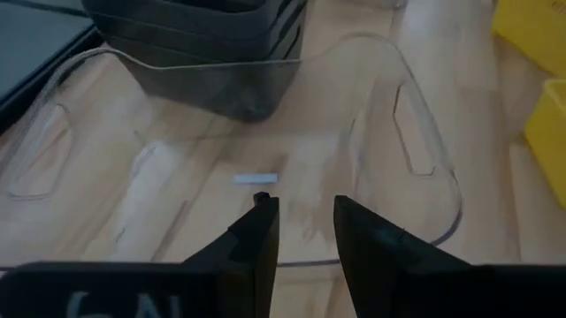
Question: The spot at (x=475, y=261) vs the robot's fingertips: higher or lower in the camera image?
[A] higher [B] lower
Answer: B

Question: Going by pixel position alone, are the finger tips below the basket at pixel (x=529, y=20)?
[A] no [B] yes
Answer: B

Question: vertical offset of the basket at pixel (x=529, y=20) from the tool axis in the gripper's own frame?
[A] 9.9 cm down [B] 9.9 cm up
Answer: B

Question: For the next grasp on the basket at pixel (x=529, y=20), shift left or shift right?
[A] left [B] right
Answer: B

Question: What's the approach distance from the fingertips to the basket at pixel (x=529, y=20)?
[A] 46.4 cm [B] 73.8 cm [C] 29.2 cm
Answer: C

